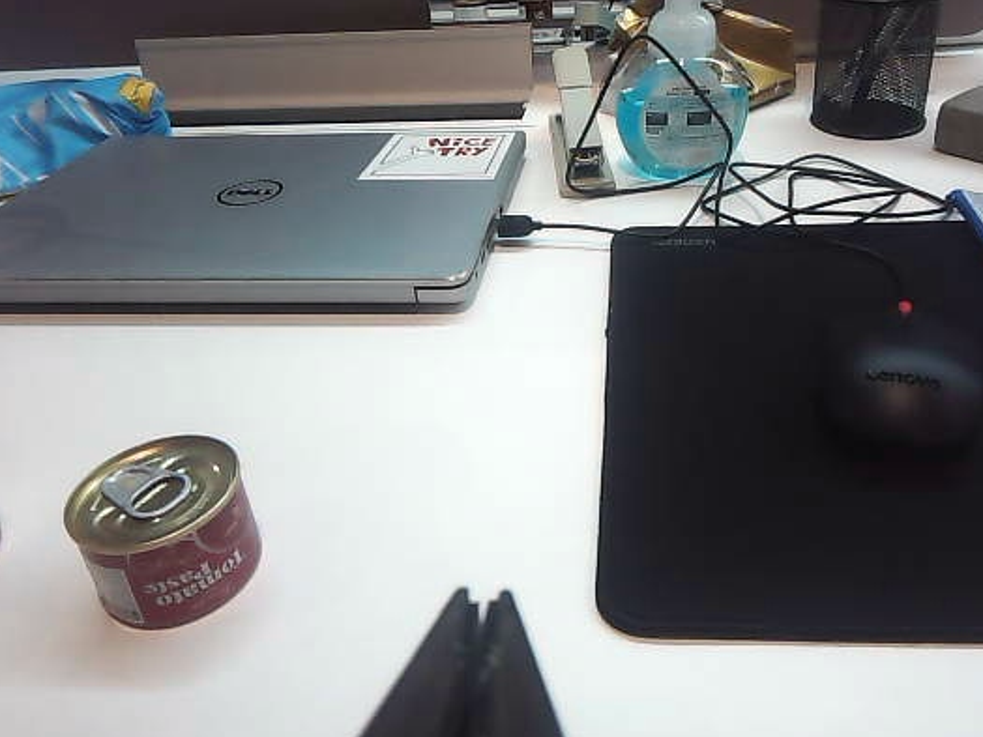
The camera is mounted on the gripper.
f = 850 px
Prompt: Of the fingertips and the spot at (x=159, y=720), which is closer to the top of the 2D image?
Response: the fingertips

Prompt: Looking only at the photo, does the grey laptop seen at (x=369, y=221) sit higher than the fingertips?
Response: yes

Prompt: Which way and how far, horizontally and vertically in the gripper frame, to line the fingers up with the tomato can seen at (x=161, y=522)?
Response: left by 120 mm and down by 120 mm

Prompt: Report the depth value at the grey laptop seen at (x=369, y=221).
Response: approximately 491 mm

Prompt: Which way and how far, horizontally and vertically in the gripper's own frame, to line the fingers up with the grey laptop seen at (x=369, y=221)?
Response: left by 111 mm and down by 139 mm

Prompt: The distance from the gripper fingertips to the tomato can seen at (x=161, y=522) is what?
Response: approximately 212 mm

